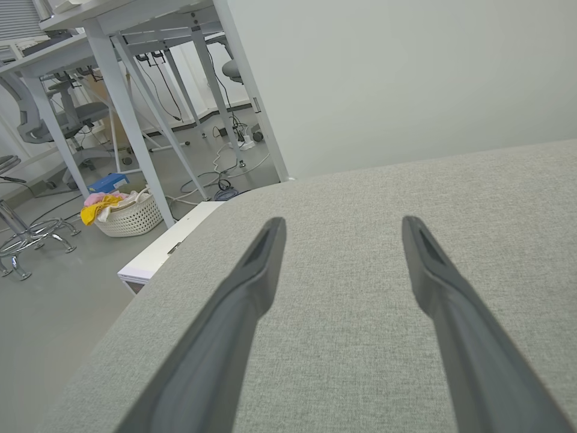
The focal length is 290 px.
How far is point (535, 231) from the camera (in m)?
0.251
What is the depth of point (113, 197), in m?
1.300
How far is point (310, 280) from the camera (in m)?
0.276
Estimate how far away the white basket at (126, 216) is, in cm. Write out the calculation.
Actual size ~ 13.2 cm
Opposite edges: (123, 207), (134, 235)
Size in the image = sqrt((134 - 123)**2 + (235 - 207)**2) = 30 px
Depth = focal length * actual size / size in the image = 290 * 13.2 / 30 = 127.6 cm
